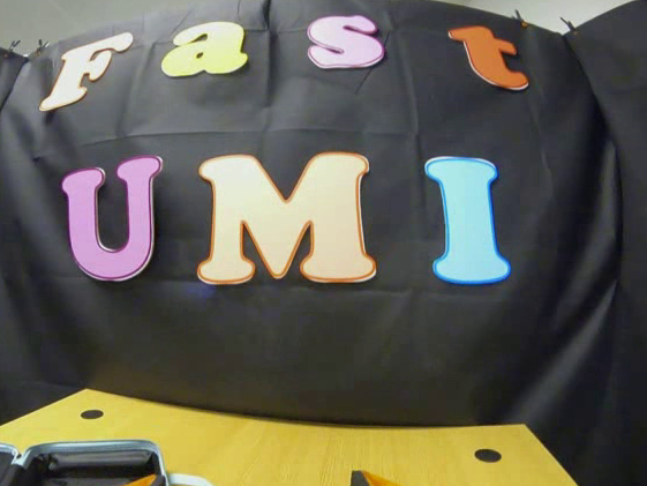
### Find the distance between point <69, 360> and the camera. Reply in plain English.
Around 742 millimetres.

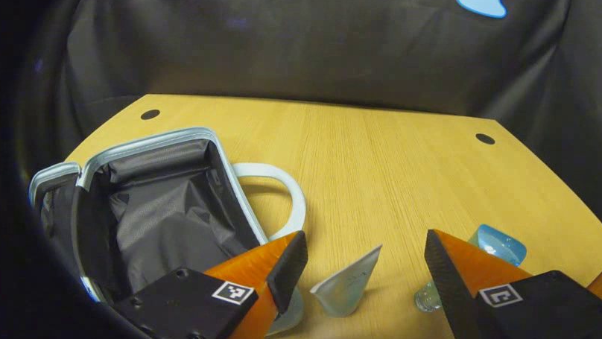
### Find the distance between point <291, 32> and the camera. Reply in plain English.
Around 454 millimetres.

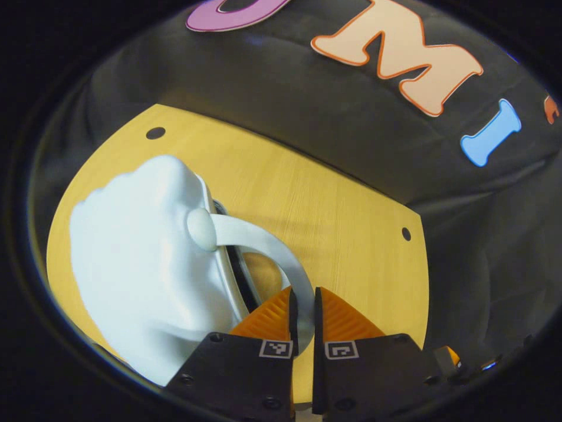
### Find the distance between the yellow wooden tabletop at <333, 205> and the camera. Reply in plain English.
Around 473 millimetres.

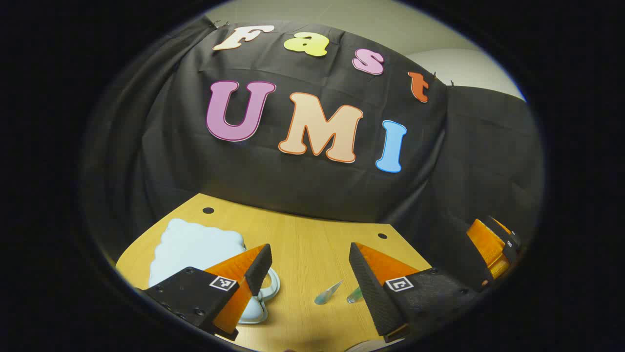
### Find the distance between point <234, 125> and the camera. Reply in plain English.
Around 563 millimetres.

